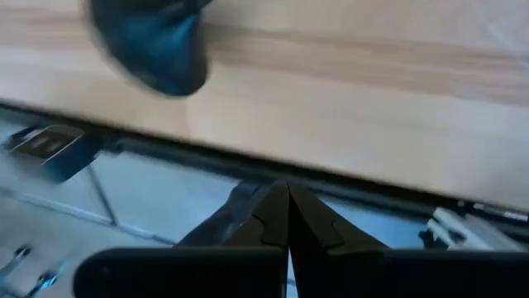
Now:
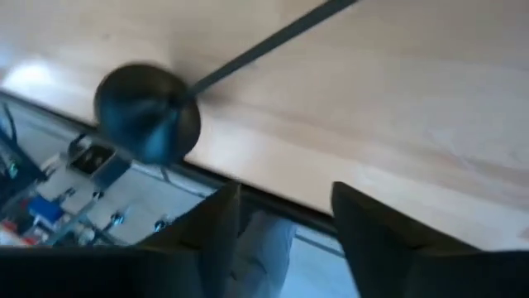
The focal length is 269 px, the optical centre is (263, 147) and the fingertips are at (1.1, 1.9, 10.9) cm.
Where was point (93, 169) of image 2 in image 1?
[48, 154]
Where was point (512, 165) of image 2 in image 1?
out of view
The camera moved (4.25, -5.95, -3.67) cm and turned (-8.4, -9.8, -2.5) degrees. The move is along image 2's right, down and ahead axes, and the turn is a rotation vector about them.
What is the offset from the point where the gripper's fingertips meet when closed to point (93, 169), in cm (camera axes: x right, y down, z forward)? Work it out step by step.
In image 1: (48, 154)
Lens distortion: small
Corrected for the turn = (48, 154) rotated by (8.4, 9.8, 2.5) degrees = (114, 108)
Parallax in y = 108 − 169 = -61 px
Pixels from centre = 108 − 147 = -39 px
Depth = (focal length × move down − pixels from centre × move ahead) / parallax = (269 × (-5.95) − (-39) × (-3.67)) / (-61) = (-1600.55 − 143.13) / (-61) = -1743.68 / (-61) = 28.6 cm
Right of the camera = (x − centre x) × depth / focal length = (93 − 263) × 28.6 / 269 = -18.1 cm
Down from the camera = (y − centre y) × depth / focal length = (169 − 147) × 28.6 / 269 = 2.3 cm
From the fingertips = (right, down, depth) − fingertips = (-18.1, 2.3, 28.6) − (1.1, 1.9, 10.9) = (-19.2, 0.4, 17.7) cm
Would the fingertips close on that exact spot? no
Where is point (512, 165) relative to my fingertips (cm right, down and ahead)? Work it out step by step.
In image 1: out of view, so can't triangulate
Estimated depth ≈ 12.3 cm
Right of the camera = (x − centre x) × depth / focal length = (512 − 263) × 12.3 / 269 = 11.4 cm
Down from the camera = (y − centre y) × depth / focal length = (165 − 147) × 12.3 / 269 = 0.8 cm
From the fingertips = (right, down, depth) − fingertips = (11.4, 0.8, 12.3) − (1.1, 1.9, 10.9) = (10.3, -1.1, 1.4) cm
Would the fingertips close on that exact spot? no
